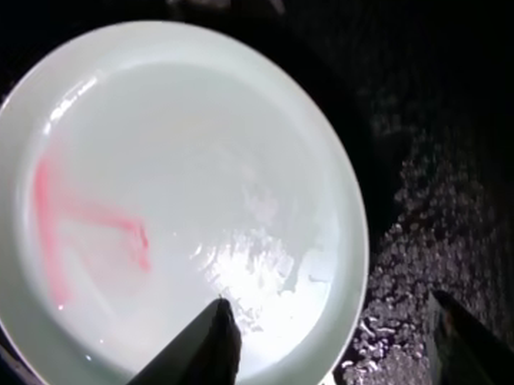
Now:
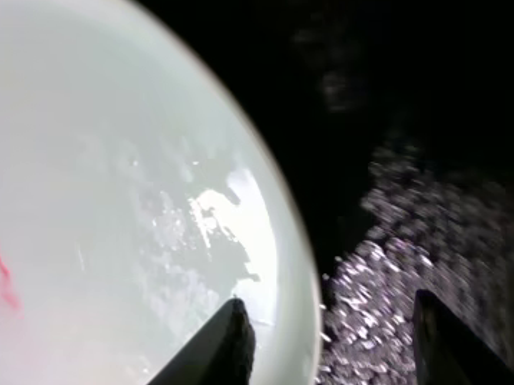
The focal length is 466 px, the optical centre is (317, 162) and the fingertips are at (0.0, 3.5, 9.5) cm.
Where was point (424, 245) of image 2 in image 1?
[434, 226]
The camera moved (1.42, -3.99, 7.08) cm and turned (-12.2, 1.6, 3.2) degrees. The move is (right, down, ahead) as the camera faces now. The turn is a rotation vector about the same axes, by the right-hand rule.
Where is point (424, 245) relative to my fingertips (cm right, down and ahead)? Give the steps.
Same point in image 1: (434, 226)
Lens distortion: small
Corrected for the turn = (434, 226) rotated by (12.2, -1.6, -3.2) degrees = (420, 120)
Parallax in y = 120 - 245 = -125 px
Pixels from centre = 120 - 162 = -42 px
Depth = (focal length * move down - pixels from centre * move ahead) / parallax = (466 * (-3.99) - (-42) * 7.08) / (-125) = (-1859.34 - (-297.36)) / (-125) = -1561.98 / (-125) = 12.5 cm
Right of the camera = (x - centre x) * depth / focal length = (424 - 317) * 12.5 / 466 = 2.9 cm
Down from the camera = (y - centre y) * depth / focal length = (245 - 162) * 12.5 / 466 = 2.2 cm
From the fingertips = (right, down, depth) - fingertips = (2.9, 2.2, 12.5) - (0.0, 3.5, 9.5) = (2.9, -1.3, 3.0) cm
Would the fingertips close on that exact spot? no
